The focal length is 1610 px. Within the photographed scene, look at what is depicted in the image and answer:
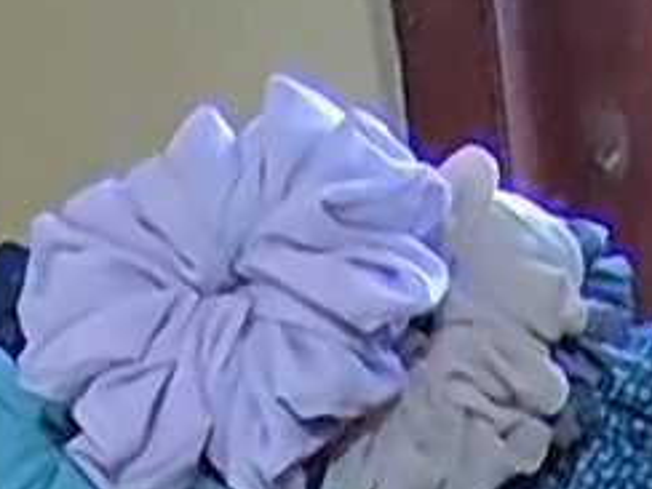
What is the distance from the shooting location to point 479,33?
81.6 cm

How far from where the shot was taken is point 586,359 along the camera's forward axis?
0.475 meters

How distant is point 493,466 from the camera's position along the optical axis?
0.451 m

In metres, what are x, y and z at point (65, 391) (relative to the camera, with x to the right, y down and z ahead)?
(-0.069, 0.039, 0.434)

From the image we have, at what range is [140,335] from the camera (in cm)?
43.7

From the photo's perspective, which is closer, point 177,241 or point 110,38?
point 177,241

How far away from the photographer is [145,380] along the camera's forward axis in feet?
1.413

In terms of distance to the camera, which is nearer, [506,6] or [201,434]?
[201,434]

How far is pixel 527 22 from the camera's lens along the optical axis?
31.95 inches

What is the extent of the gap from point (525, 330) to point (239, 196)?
89mm

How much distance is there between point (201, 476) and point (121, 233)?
0.234 feet

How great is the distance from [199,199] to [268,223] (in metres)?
0.023

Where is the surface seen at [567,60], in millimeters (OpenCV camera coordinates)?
(122, -93, 810)

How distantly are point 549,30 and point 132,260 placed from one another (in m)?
0.412

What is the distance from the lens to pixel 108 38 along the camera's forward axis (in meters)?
0.713

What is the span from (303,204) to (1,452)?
122 mm

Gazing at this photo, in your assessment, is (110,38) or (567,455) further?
(110,38)

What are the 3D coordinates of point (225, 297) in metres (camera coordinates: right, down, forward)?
(-0.028, 0.015, 0.446)

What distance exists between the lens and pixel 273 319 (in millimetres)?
433

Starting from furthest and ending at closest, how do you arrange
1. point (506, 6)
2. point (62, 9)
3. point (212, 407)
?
point (506, 6) → point (62, 9) → point (212, 407)

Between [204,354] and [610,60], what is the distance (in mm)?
442

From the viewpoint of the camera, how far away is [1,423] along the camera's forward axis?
481 millimetres

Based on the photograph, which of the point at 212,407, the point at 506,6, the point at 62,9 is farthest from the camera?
the point at 506,6
